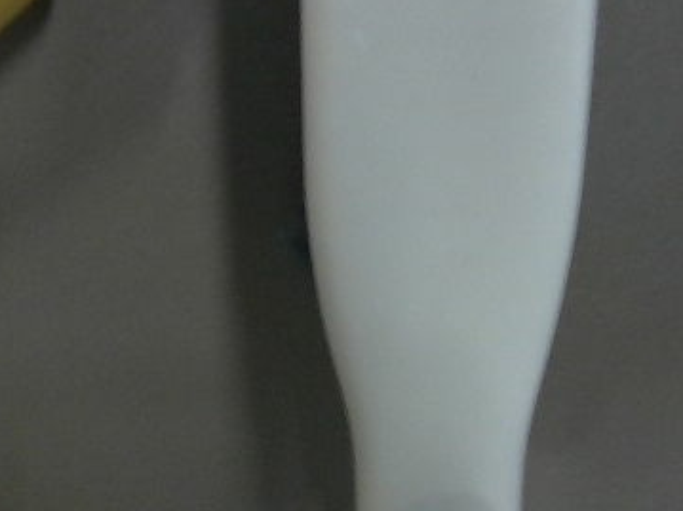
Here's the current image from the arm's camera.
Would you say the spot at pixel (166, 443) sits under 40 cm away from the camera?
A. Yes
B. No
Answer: A. Yes
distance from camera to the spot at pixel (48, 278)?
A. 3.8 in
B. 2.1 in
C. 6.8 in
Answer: C. 6.8 in
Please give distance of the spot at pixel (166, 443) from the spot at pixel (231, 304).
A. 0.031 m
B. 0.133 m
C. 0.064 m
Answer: A. 0.031 m
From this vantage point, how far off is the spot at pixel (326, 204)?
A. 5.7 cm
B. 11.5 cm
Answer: B. 11.5 cm
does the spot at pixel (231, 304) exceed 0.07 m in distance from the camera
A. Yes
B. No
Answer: A. Yes
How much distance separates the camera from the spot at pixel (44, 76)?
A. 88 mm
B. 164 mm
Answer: B. 164 mm
